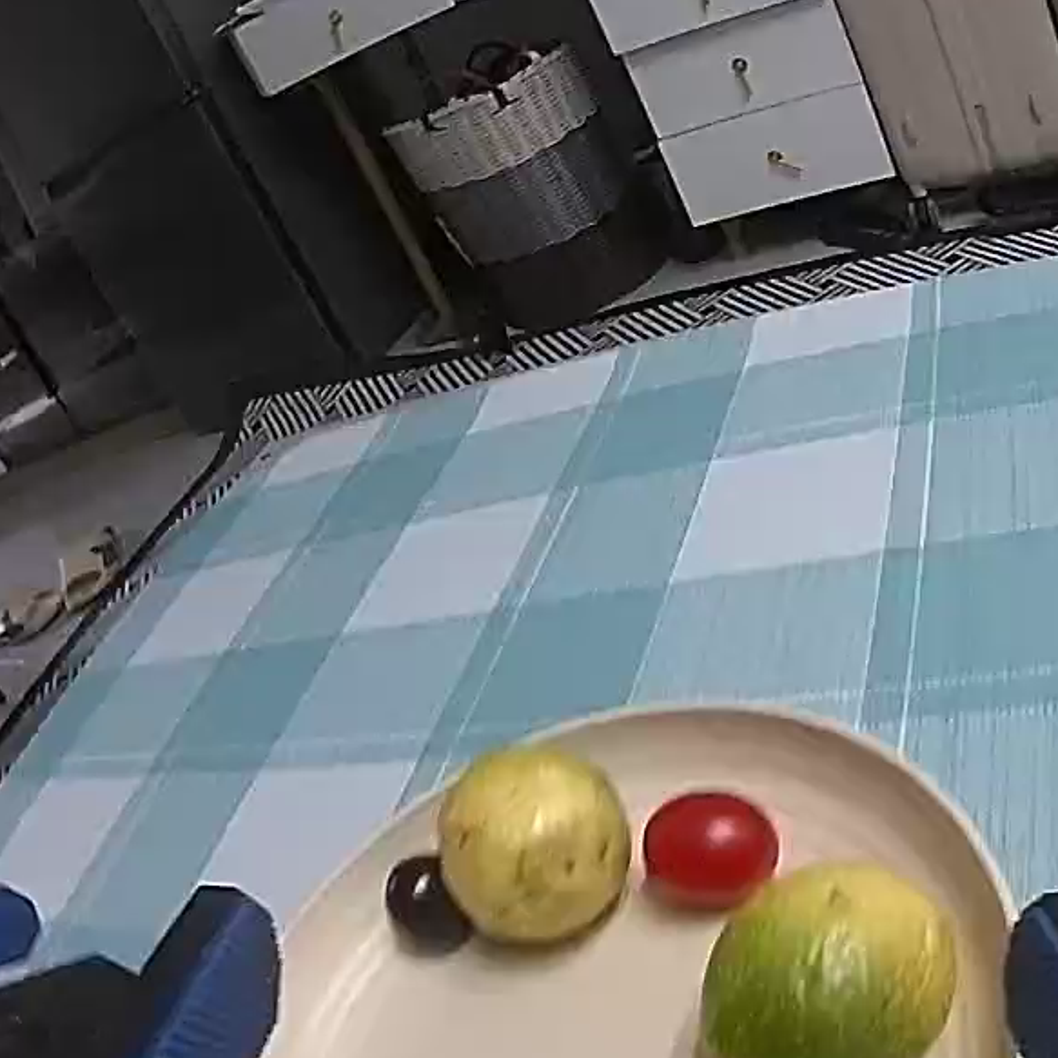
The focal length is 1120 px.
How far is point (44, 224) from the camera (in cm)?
217.6
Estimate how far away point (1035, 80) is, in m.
1.40
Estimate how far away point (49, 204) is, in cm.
197.6
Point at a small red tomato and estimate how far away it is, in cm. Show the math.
Position in the image: (705, 846)
Edges: (643, 850), (779, 850)
Size in the image = 779 - 643 = 136 px
Physical size ≈ 3.2 cm
Distance from the camera = focal length · physical size / size in the image = 1120 · 3.2 / 136 = 26.4 cm
